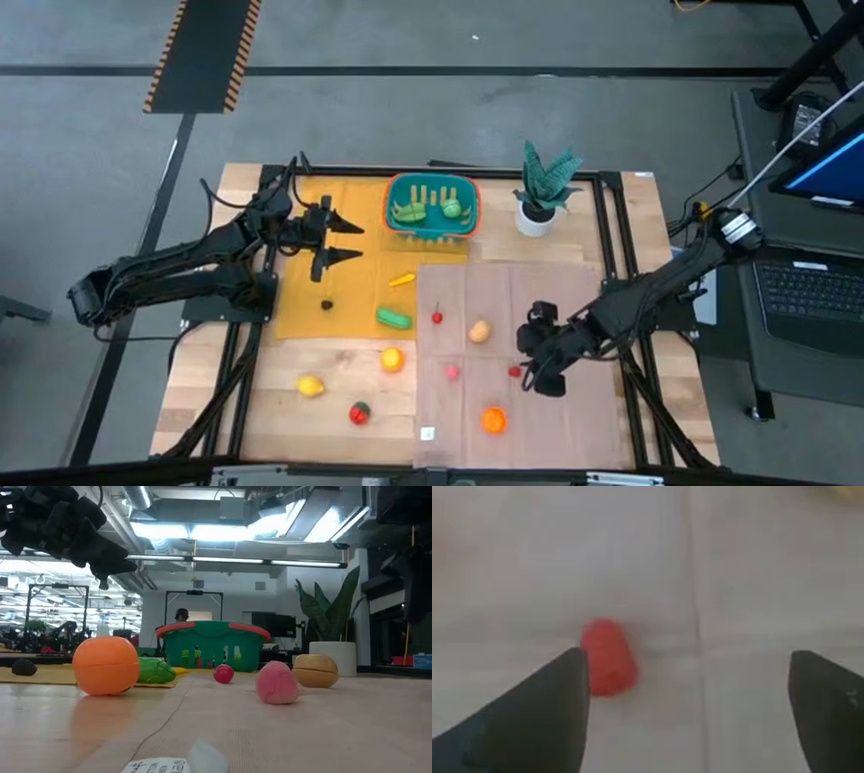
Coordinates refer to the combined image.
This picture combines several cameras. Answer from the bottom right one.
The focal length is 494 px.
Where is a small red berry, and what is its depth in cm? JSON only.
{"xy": [609, 657], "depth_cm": 16.6}
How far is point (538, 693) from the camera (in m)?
0.08
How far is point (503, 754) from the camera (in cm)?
6.1
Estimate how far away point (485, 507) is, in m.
0.19
